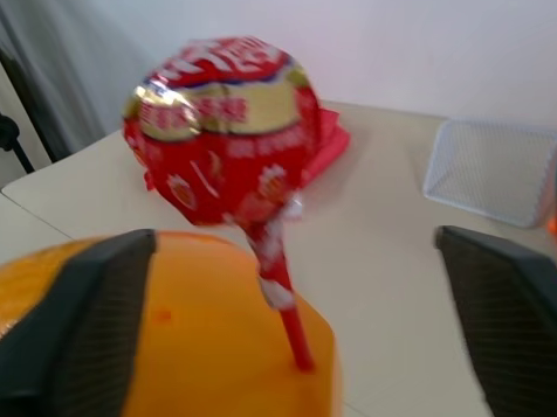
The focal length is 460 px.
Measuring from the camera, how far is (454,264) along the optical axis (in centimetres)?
9.7

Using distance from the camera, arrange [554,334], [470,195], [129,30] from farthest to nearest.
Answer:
[129,30], [470,195], [554,334]

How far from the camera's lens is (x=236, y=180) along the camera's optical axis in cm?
9.9

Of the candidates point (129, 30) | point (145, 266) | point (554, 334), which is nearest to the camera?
point (554, 334)

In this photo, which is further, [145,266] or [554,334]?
[145,266]

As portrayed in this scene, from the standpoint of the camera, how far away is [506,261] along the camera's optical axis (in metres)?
0.07

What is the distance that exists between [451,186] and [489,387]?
0.40 m

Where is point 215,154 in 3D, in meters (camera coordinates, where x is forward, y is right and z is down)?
(0.097, -0.013, -0.011)

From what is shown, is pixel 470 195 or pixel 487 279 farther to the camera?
pixel 470 195

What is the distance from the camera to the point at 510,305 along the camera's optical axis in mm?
73

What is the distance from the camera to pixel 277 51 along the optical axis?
10.7cm

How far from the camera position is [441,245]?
0.10 meters

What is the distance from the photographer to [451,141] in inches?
17.87

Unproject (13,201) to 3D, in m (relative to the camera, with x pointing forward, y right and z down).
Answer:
(0.670, -0.390, -0.010)

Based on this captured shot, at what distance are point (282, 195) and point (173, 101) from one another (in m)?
0.03

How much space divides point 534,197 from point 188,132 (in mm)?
387

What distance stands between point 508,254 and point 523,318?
0.01 m

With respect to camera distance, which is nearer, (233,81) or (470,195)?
(233,81)

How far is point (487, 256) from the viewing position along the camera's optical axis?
0.08m

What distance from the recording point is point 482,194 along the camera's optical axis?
43.0cm

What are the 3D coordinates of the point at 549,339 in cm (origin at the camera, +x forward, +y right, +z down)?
(6.4, 3.8, 1.8)

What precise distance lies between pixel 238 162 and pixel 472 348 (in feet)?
0.20
